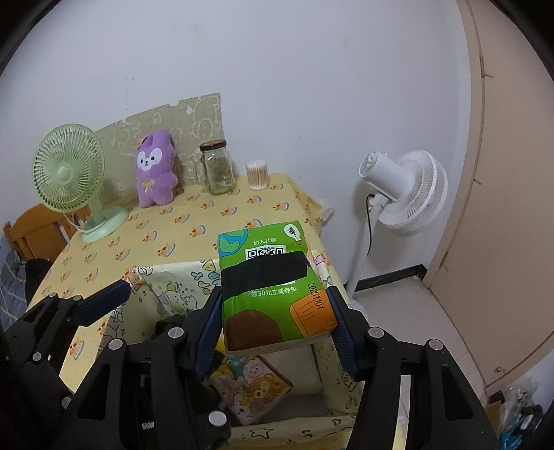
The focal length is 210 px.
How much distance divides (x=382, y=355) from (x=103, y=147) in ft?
2.72

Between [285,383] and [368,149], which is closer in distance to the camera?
[285,383]

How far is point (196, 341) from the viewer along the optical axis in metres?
0.07

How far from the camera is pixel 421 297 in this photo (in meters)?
1.03

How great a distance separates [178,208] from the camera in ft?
1.68

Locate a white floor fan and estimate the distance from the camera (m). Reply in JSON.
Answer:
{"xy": [405, 190], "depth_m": 0.528}

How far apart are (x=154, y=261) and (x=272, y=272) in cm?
33.0

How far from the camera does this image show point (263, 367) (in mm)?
145

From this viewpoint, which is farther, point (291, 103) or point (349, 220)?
point (349, 220)

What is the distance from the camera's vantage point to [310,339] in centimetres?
9.0

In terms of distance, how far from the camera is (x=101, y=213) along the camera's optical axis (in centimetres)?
46.9

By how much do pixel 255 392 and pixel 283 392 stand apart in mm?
21

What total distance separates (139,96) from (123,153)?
0.20 m

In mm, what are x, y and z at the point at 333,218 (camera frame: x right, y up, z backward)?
(226, 72, -799)

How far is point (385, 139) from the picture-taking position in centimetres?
62.9

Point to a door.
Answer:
[502,208]

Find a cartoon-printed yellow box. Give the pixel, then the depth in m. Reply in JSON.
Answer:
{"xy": [173, 277], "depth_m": 0.192}

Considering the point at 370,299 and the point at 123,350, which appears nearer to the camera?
the point at 123,350

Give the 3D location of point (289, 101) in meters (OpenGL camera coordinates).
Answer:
(0.043, 0.398, -0.536)

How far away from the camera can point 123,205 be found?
0.57 m

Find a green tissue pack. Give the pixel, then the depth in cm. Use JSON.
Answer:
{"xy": [274, 284], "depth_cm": 10.3}
